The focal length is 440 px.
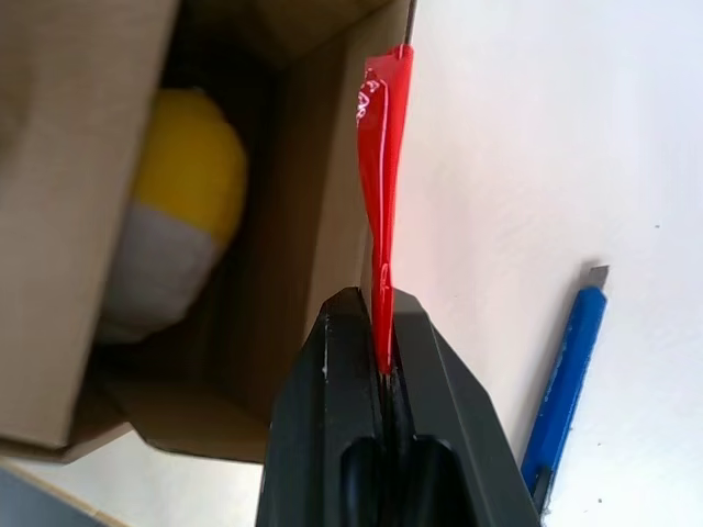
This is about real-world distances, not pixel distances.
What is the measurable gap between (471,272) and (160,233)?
12.9cm

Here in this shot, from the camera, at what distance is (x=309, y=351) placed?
0.07m

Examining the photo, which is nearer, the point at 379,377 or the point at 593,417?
the point at 379,377

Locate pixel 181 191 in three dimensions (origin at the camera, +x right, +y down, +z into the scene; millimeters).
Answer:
(-49, -21, 128)

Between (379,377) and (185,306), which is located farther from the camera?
(185,306)

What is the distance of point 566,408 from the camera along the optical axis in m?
0.19

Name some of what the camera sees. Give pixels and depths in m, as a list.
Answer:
- slim blue cutter (565, 372): 0.189 m

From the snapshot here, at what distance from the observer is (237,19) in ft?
0.50

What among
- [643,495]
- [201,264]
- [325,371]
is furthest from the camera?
[643,495]

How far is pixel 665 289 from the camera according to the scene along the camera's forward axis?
0.654 ft

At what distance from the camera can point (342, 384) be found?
0.199 feet

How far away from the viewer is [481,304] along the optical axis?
192mm

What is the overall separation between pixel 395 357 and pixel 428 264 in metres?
0.13

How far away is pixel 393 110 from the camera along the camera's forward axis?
0.07m

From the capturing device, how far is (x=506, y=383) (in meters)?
0.19

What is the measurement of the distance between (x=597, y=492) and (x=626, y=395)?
0.04 meters

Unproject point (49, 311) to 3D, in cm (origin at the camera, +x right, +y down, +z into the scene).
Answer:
(-5.4, 0.9, 7.8)

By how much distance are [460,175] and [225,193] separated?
110 mm
